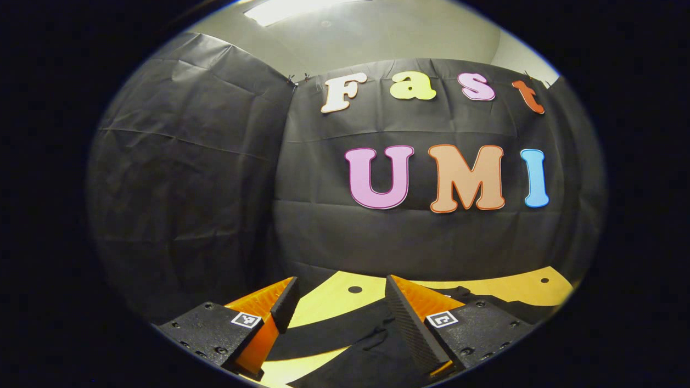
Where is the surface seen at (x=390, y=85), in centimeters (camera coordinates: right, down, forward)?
(22.8, -61.5, 68.4)

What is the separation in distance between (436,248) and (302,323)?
1.807 ft

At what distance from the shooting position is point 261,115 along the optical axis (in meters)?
0.751

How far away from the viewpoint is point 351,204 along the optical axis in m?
0.728

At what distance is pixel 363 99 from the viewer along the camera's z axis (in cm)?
74.3

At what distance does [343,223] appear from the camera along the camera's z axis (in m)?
0.733

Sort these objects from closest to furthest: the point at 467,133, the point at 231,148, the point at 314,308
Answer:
the point at 314,308 → the point at 467,133 → the point at 231,148

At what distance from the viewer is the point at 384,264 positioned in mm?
652

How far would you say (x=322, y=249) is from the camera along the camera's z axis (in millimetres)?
763

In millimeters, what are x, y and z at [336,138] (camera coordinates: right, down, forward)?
(-42, -304, 790)

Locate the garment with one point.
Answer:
(371, 352)

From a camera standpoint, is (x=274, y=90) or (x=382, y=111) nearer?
(x=382, y=111)

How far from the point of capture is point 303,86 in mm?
949

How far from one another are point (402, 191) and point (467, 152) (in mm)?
322

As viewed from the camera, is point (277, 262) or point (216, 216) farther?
point (277, 262)

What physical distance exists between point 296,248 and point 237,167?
0.527 meters

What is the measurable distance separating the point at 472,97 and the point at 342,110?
25.81 inches

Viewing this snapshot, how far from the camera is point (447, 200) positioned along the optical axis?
565mm
